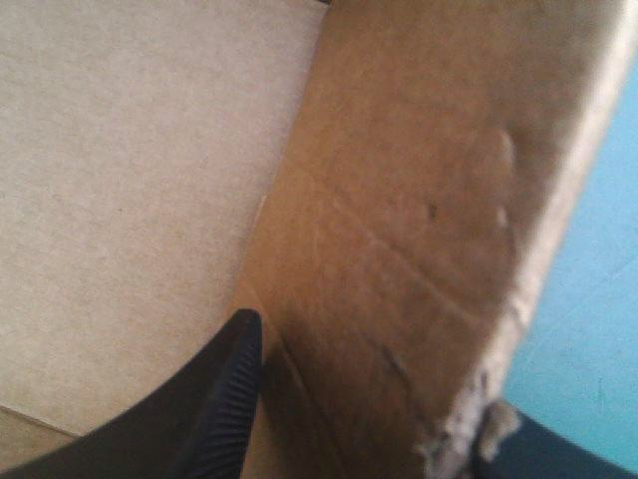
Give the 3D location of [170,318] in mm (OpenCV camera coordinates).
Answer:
(-50, 35, 167)

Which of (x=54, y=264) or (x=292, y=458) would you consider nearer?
(x=292, y=458)

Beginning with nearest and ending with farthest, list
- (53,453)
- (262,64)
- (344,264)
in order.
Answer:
1. (53,453)
2. (344,264)
3. (262,64)

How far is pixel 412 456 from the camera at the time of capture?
7.0 centimetres

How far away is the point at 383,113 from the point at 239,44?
70 millimetres

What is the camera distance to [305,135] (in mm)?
137

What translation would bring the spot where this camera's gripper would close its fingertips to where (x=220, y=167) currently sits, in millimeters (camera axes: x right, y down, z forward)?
(-33, -48, 36)

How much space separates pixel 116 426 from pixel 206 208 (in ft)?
0.314

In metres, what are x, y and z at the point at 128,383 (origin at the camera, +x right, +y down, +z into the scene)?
(-0.066, 0.058, 0.172)

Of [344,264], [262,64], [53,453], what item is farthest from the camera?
[262,64]

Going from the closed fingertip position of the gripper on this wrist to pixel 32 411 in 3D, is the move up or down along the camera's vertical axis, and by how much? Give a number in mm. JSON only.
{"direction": "down", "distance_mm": 38}

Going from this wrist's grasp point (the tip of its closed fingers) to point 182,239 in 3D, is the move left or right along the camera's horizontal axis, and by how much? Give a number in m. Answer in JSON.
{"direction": "left", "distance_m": 0.046}

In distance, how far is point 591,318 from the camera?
0.164 m

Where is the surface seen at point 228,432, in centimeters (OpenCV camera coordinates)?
(-1.6, 3.8, 8.8)

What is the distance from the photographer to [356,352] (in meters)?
0.088

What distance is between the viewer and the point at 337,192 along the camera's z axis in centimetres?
11.1

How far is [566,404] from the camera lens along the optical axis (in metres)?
0.170

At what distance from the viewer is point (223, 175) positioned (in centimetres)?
15.9

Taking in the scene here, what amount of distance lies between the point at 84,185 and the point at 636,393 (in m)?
0.196

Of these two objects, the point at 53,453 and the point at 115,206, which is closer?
the point at 53,453

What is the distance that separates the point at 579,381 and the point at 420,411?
0.410 ft

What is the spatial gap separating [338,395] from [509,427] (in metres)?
0.030

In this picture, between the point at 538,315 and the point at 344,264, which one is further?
the point at 538,315

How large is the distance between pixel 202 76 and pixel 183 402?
0.350ft

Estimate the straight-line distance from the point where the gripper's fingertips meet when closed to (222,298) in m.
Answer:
0.054

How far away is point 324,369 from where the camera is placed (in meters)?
0.096

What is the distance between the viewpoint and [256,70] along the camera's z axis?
6.02 inches
